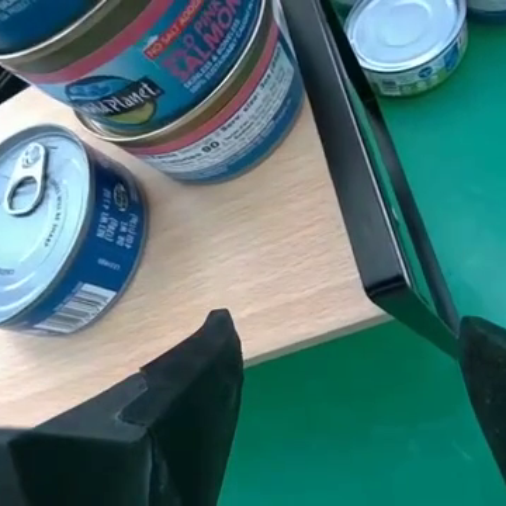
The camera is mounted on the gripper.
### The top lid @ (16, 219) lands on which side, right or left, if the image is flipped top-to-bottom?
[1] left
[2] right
[1]

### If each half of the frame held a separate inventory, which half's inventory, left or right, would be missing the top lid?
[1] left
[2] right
[2]

